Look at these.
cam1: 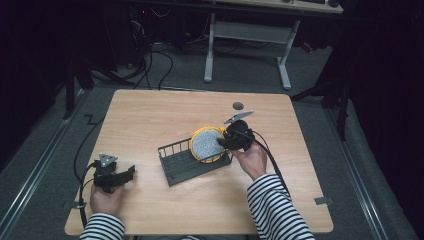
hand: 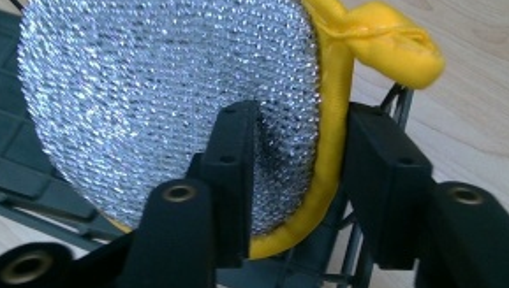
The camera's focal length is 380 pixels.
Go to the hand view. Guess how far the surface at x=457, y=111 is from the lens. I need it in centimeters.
21.4 cm.
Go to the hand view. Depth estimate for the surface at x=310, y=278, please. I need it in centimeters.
17.2 cm.
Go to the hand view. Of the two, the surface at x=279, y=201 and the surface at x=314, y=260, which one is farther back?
The surface at x=314, y=260.
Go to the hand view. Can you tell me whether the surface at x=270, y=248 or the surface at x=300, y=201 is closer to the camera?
The surface at x=300, y=201.
